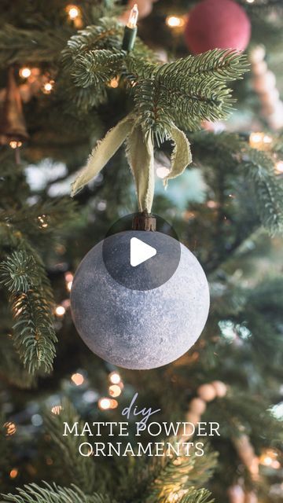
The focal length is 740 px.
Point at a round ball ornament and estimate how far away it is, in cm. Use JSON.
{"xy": [138, 310], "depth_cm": 42.4}
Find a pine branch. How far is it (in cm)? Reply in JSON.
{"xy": [185, 89], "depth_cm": 43.2}
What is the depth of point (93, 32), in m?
0.492
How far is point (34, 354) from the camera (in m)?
0.436
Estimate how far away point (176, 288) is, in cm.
42.9
